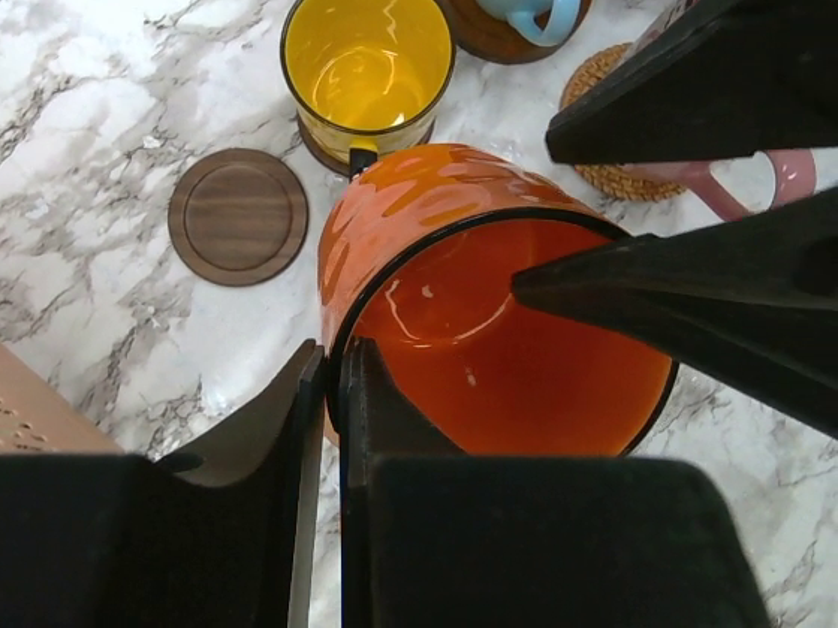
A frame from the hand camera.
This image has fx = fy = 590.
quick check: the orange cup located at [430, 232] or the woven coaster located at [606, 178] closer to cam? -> orange cup
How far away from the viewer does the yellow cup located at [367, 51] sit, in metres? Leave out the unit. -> 0.369
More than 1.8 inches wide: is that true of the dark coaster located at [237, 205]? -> yes
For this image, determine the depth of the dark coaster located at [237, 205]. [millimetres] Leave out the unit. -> 375
